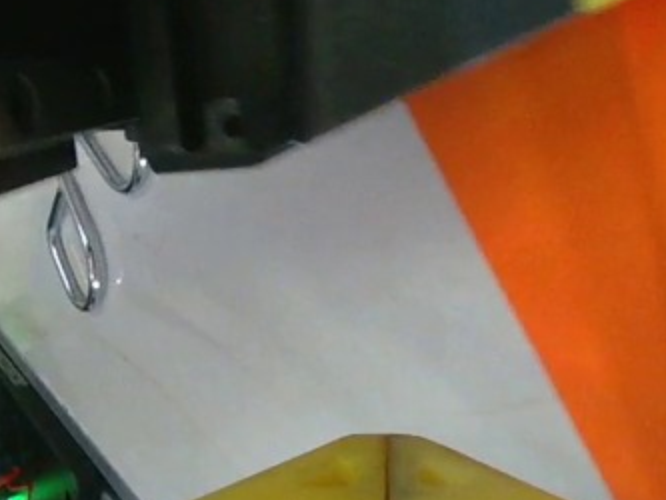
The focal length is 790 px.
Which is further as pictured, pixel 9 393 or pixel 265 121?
pixel 9 393

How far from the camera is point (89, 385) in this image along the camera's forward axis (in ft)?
1.096

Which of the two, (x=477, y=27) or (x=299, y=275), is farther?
(x=299, y=275)

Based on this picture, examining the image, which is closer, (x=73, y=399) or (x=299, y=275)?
(x=299, y=275)

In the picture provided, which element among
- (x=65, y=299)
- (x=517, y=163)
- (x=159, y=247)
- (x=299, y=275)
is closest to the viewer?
(x=517, y=163)

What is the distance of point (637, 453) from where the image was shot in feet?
0.446

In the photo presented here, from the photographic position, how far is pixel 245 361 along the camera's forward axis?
0.233 metres

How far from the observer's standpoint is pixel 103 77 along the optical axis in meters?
0.094

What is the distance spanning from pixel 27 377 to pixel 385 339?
27.2 cm

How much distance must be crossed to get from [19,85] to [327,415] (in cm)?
14.4

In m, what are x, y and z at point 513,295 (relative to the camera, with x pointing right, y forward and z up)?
(0.035, 0.151, -0.009)

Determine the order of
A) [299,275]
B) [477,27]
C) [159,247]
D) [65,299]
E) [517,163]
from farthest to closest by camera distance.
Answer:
[65,299] > [159,247] > [299,275] > [517,163] > [477,27]

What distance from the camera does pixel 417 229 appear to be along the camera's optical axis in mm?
168

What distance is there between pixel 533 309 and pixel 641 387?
0.080ft

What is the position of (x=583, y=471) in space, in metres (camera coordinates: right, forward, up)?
(0.046, 0.146, -0.041)

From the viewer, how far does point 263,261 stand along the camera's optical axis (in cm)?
21.6

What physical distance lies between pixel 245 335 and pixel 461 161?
0.100m

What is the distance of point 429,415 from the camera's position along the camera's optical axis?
17.6cm

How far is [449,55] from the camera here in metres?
0.087

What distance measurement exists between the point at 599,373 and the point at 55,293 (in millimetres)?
265

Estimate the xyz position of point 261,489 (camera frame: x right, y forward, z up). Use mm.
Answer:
(-7, 79, -23)

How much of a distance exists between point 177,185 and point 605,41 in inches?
6.03

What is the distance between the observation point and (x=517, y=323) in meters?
0.152
